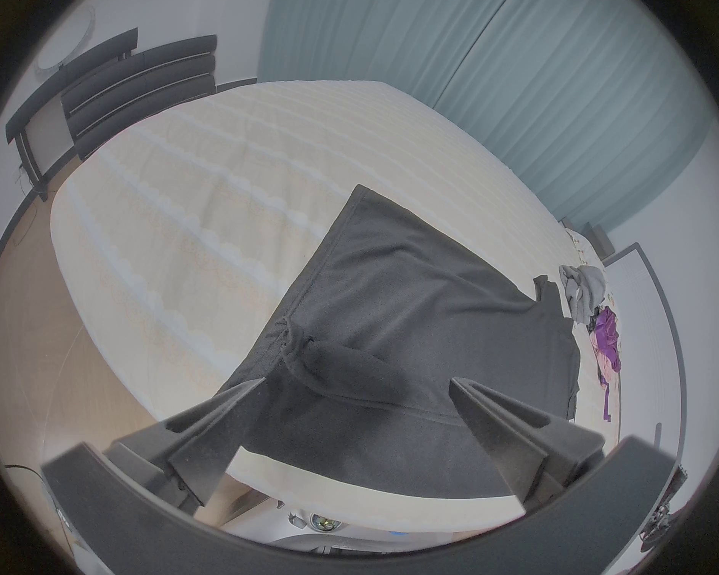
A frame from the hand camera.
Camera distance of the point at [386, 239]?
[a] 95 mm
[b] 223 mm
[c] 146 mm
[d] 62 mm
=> b
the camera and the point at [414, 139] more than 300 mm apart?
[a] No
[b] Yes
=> b
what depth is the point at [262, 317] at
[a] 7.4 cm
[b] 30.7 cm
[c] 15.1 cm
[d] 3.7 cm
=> c
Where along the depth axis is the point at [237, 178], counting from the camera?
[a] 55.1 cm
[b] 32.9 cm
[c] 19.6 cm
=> c
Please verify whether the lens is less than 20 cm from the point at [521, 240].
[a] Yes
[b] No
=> b
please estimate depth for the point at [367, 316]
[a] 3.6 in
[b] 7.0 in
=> b
